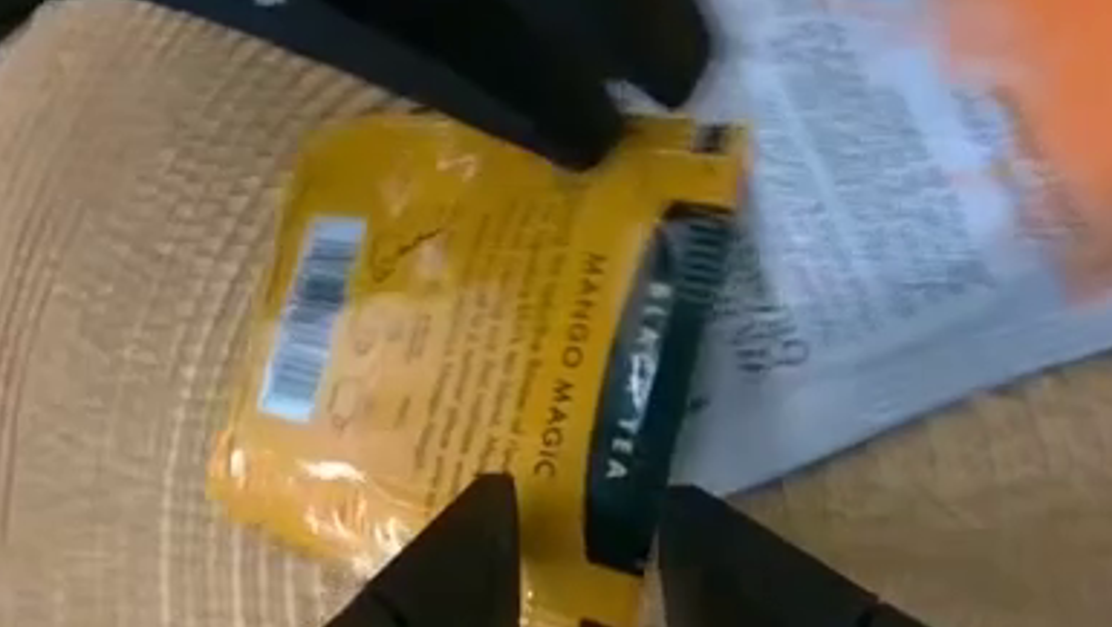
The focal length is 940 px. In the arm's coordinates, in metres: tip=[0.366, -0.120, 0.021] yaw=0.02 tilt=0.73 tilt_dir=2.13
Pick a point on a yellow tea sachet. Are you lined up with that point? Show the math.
Yellow tea sachet: pixel (423, 351)
Going straight down, the gripper lands at: (605, 522)
Offset right in the image ≈ -0.026 m
Offset up in the image ≈ 0.024 m
Image right, in the arm's axes = (cos(yaw), sin(yaw)) = (cos(0.02), sin(0.02)) = (1.000, 0.020)
Image up, in the arm's axes = (-sin(yaw), cos(yaw)) = (-0.020, 1.000)
Move = offset right · image right + offset up · image up = -0.026 · (1.000, 0.020) + 0.024 · (-0.020, 1.000) = (-0.026, 0.023) m
New position = tip + move = (0.366, -0.120) + (-0.026, 0.023) = (0.340, -0.097) m
Distance to move = √((-0.026)² + 0.023²) = 0.035 m
Lined up (within 0.02 m)? 0.035 ≥ 0.02, so no
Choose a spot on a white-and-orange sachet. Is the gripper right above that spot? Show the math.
White-and-orange sachet: pixel (1026, 151)
Going straight down, the gripper lands at: (605, 522)
Offset right in the image ≈ 0.050 m
Offset up in the image ≈ 0.038 m
Image right, in the arm's axes = (cos(yaw), sin(yaw)) = (cos(0.02), sin(0.02)) = (1.000, 0.020)
Image up, in the arm's axes = (-sin(yaw), cos(yaw)) = (-0.020, 1.000)
Move = offset right · image right + offset up · image up = 0.050 · (1.000, 0.020) + 0.038 · (-0.020, 1.000) = (0.049, 0.039) m
New position = tip + move = (0.366, -0.120) + (0.049, 0.039) = (0.415, -0.081) m
Distance to move = √(0.049² + 0.039²) = 0.063 m
Lined up (within 0.02 m)? 0.063 ≥ 0.02, so no
